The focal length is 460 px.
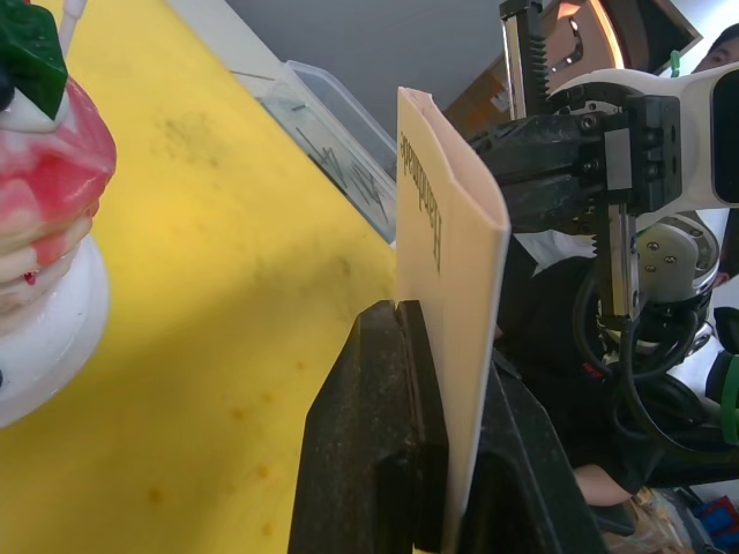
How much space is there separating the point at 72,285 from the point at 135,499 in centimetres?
7.3

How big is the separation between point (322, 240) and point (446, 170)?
272 mm

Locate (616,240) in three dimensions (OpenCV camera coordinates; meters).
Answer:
(0.084, -0.013, 0.156)

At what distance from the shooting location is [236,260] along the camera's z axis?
24.5 cm

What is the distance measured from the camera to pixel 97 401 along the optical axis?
0.492 feet

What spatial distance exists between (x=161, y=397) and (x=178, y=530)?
4.6 cm

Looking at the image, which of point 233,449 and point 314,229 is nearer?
point 233,449

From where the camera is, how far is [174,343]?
0.18 meters

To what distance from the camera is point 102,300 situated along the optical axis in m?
0.16

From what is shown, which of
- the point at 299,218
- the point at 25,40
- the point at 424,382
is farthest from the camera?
the point at 299,218

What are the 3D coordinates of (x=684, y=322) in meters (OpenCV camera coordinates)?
(0.197, 0.027, 0.283)

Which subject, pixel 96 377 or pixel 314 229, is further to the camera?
pixel 314 229

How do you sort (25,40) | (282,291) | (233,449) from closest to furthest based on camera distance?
(25,40), (233,449), (282,291)

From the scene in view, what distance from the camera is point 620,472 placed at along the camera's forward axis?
0.90m

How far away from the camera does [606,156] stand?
0.14 m

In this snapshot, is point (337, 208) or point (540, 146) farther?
point (337, 208)

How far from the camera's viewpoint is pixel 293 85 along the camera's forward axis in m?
0.42

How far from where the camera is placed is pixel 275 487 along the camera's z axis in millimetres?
176

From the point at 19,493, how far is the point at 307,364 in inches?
5.10

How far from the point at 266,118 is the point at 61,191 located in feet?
1.02

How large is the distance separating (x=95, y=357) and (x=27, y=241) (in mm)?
63

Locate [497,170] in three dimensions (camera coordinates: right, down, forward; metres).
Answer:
(0.035, -0.030, 0.126)

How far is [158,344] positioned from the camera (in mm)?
178
